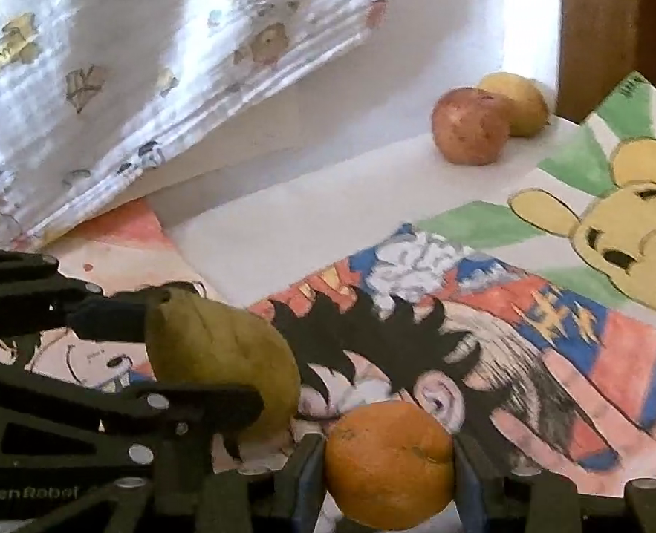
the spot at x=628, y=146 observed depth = 38.4 centimetres
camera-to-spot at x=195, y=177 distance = 40.6 centimetres
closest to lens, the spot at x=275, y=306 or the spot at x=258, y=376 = the spot at x=258, y=376
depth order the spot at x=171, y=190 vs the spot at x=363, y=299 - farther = the spot at x=171, y=190
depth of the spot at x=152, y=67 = 33.6 centimetres
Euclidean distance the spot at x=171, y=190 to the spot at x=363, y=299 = 18.2 centimetres
